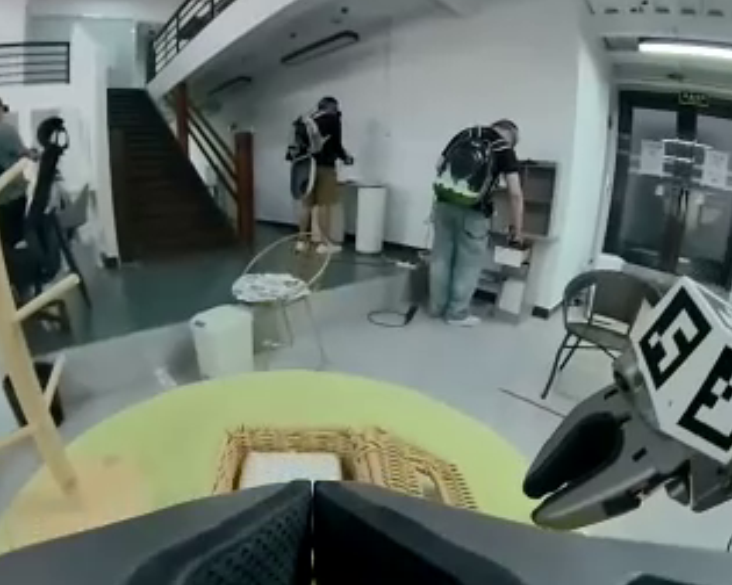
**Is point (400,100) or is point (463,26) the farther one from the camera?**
point (400,100)

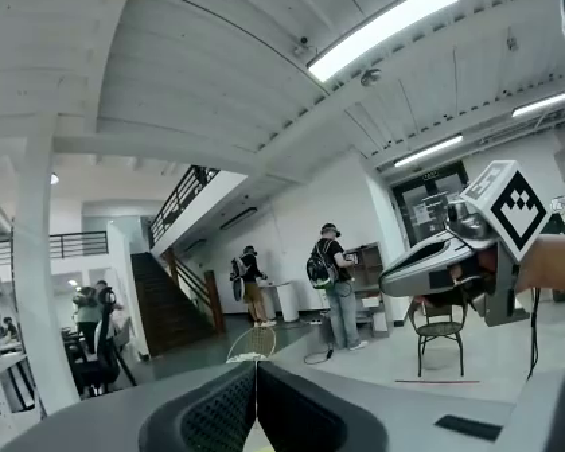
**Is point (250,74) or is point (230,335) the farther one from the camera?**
point (230,335)

